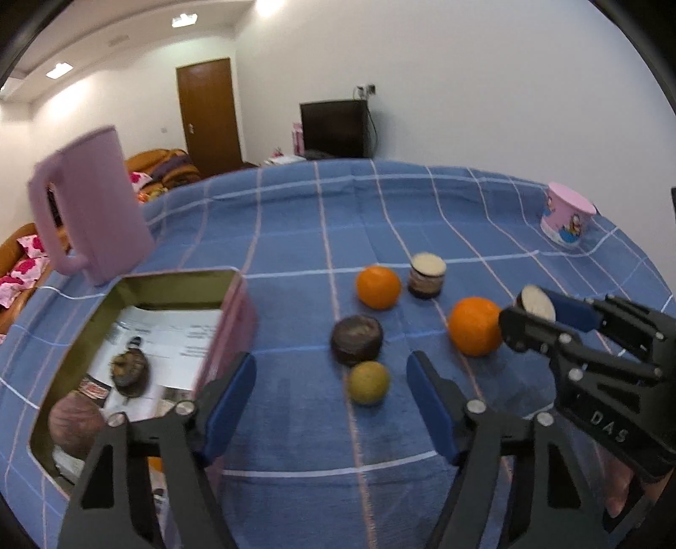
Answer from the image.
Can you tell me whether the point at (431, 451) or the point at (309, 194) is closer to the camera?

The point at (431, 451)

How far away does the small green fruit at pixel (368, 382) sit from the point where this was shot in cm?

14.2 cm

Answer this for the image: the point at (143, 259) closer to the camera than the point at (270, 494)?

No

